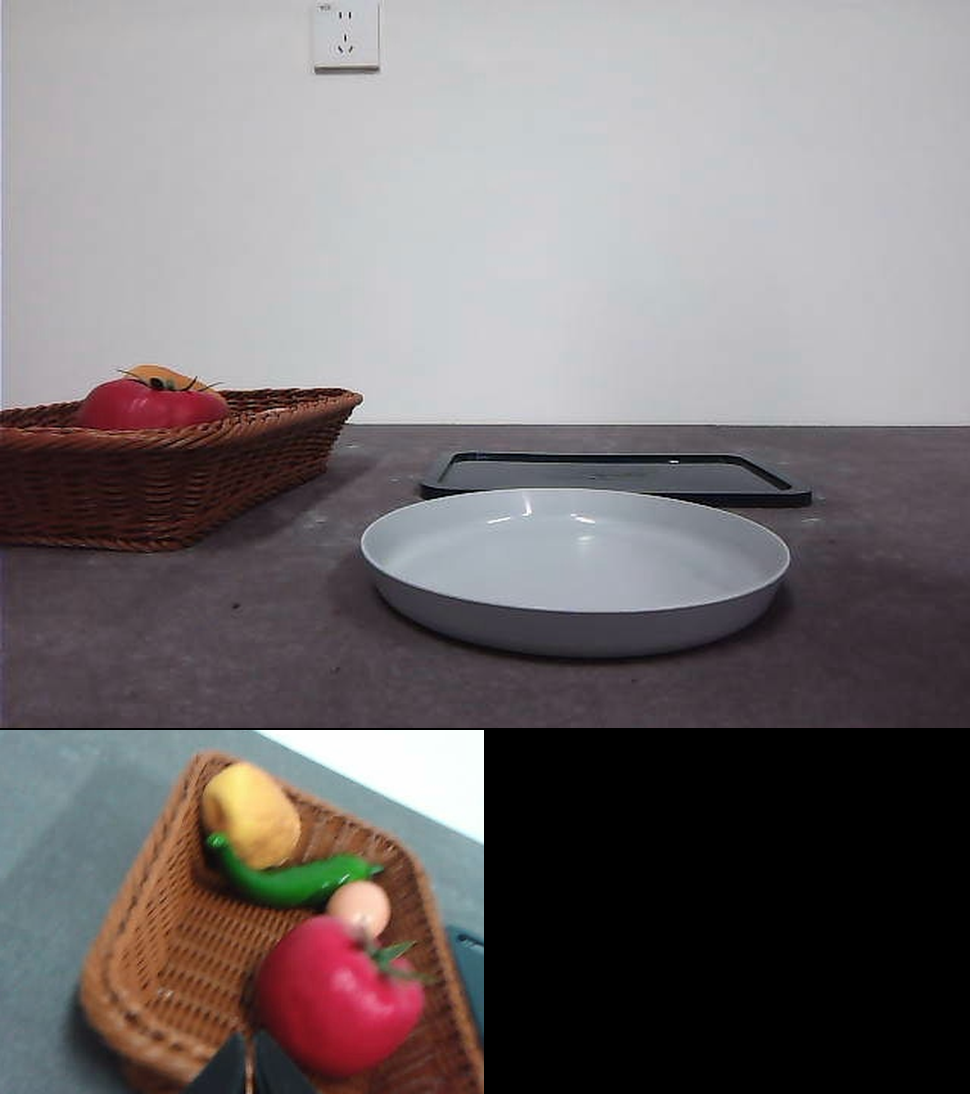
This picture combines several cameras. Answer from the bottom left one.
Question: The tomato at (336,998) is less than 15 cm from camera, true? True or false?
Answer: false

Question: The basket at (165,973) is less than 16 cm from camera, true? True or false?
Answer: false

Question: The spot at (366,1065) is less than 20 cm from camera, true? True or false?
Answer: false

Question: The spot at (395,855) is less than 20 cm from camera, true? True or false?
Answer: false

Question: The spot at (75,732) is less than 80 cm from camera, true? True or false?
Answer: true

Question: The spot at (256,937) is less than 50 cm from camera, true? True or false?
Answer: true

